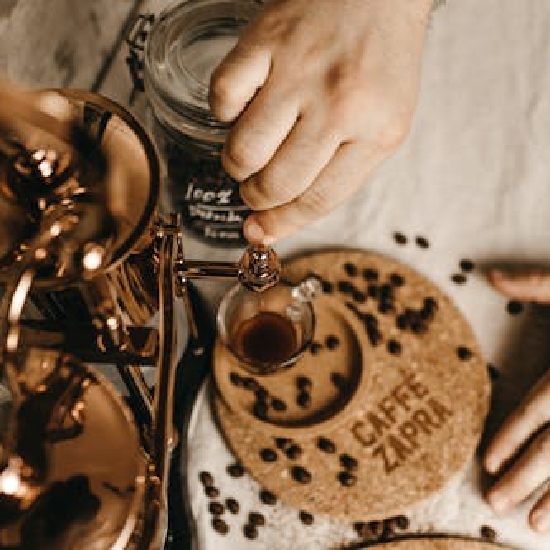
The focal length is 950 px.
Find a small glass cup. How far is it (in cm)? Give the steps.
Location: (268, 324)
Endpoints: (222, 342), (319, 289)
Apparent size = √((319 − 222)² + (342 − 289)²) = 111 px
True size ≈ 7.2 cm
Depth = focal length × true size / apparent size = 950 × 7.2 / 111 = 61.6 cm
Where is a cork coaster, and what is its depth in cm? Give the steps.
Location: (382, 413)
Endpoints: (306, 509), (438, 291)
Apparent size = √((438 − 306)² + (509 − 291)²) = 255 px
True size ≈ 16.6 cm
Depth = focal length × true size / apparent size = 950 × 16.6 / 255 = 61.8 cm
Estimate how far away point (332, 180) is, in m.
0.505
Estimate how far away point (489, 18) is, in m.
0.732
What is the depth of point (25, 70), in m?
0.596
